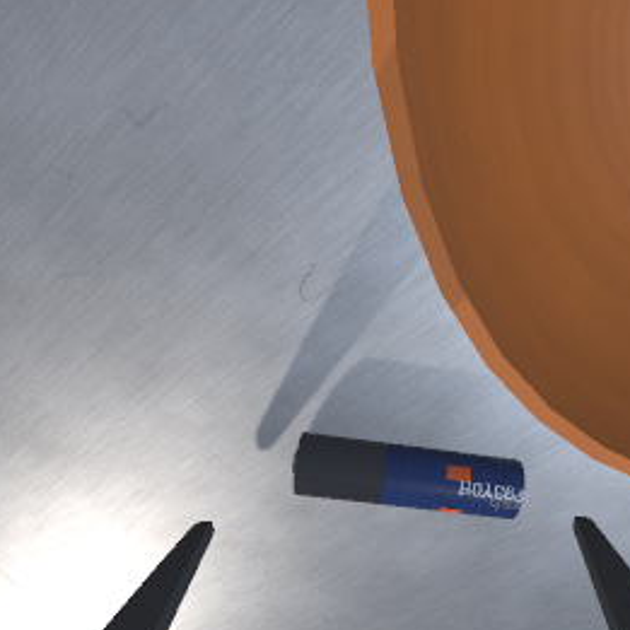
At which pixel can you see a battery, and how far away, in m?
[406,476], 0.134 m

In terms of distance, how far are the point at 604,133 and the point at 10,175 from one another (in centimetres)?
12.9

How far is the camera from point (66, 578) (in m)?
0.188

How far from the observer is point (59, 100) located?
13.5 cm

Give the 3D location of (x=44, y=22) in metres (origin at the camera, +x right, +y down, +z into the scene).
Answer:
(-0.048, -0.051, 0.131)

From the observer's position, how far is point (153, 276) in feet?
0.474

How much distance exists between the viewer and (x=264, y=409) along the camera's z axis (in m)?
0.153

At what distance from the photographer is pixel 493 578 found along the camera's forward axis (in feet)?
0.534

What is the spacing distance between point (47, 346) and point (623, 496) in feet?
0.575

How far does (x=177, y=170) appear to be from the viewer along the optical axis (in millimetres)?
135

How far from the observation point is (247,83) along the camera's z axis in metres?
0.127

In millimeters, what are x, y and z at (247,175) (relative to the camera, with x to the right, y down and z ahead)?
(-12, -27, 133)

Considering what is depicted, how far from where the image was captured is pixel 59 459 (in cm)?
16.9
